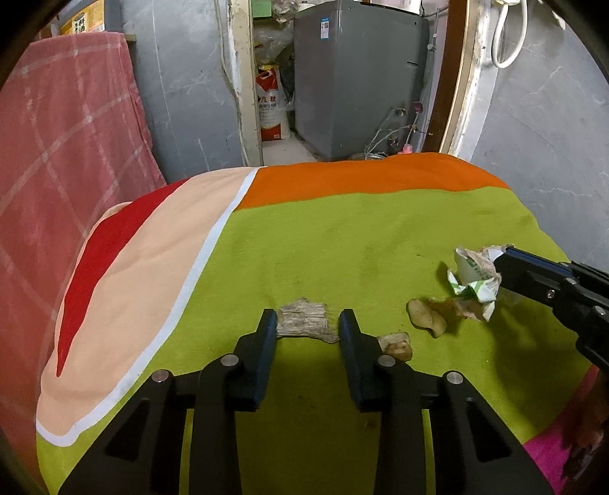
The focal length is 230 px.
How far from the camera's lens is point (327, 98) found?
0.836 m

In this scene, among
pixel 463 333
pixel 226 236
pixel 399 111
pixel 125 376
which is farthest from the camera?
pixel 399 111

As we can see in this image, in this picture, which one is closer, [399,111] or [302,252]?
[302,252]

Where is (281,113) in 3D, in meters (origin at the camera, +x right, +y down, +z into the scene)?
(-0.150, -0.889, 1.253)

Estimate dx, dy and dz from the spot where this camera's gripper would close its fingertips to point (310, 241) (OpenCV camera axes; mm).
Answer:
(3, -44, 17)

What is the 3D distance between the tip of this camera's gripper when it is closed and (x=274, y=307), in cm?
2.0

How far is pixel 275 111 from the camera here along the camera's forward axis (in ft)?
4.014

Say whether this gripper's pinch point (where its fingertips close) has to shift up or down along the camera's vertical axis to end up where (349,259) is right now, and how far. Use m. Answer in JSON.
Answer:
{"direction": "up", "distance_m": 0.033}

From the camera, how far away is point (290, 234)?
15.0 cm

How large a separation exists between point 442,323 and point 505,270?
4.8cm

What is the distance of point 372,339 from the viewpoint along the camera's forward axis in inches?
3.61

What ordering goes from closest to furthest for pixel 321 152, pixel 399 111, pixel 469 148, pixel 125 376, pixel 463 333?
pixel 125 376, pixel 463 333, pixel 469 148, pixel 399 111, pixel 321 152

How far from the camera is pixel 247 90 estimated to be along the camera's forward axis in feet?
1.380

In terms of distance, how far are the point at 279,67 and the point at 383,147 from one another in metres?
0.865

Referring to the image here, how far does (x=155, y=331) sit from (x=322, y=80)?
108.0 cm

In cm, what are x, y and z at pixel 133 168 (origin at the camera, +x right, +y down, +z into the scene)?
(-28.7, -14.8, 29.1)

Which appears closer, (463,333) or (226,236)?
(463,333)

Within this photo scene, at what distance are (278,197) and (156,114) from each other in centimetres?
46.2

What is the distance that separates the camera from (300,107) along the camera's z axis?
1135 mm

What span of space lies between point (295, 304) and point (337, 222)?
66 mm

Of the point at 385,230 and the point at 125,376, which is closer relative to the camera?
the point at 125,376

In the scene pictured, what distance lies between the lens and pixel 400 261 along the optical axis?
140mm

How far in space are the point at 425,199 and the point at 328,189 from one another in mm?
83

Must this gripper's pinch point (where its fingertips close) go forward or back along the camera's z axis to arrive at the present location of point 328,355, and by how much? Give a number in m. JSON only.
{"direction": "back", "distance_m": 0.021}

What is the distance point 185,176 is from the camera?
0.522 meters

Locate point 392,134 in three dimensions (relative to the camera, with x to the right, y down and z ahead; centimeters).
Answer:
(40.7, -56.9, 93.3)

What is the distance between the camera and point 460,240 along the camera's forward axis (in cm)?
14.8
